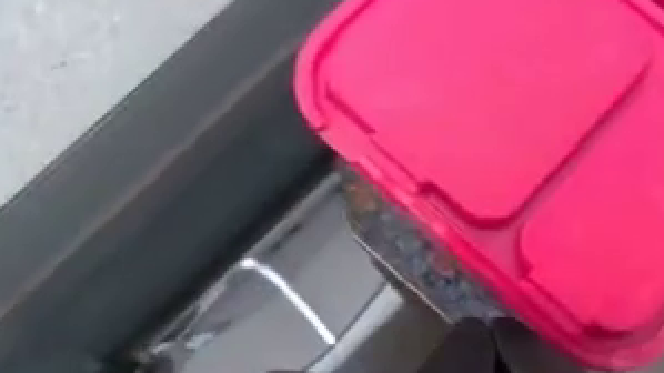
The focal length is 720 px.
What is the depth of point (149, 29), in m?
1.129
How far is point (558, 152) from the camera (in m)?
0.090
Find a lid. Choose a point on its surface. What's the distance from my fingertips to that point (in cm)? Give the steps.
Where the fingertips would meet: pixel (481, 361), depth: about 11.0 cm
Lid: pixel (554, 127), depth: about 9.1 cm
Forward = object depth - fingertip depth = 9.1 - 11.0 = -1.9 cm
Right of the fingertips: about 0.7 cm
Down from the fingertips: about -3.3 cm
Distance = sqrt(forward^2 + right^2 + down^2) = sqrt((-1.9)^2 + 0.7^2 + (-3.3)^2) = 3.9 cm
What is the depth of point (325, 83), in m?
0.094
